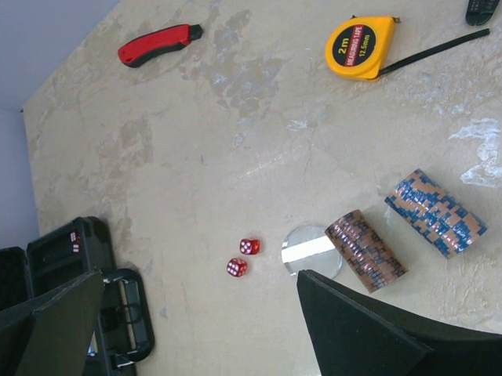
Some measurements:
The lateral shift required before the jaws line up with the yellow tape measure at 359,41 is 152 mm right.
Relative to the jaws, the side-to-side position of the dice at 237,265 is 43 mm right.
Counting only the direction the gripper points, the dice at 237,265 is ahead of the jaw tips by 158 mm.
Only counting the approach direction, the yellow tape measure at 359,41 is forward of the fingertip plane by 248 mm.
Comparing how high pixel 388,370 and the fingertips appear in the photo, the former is lower.
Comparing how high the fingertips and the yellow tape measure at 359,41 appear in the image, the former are lower.
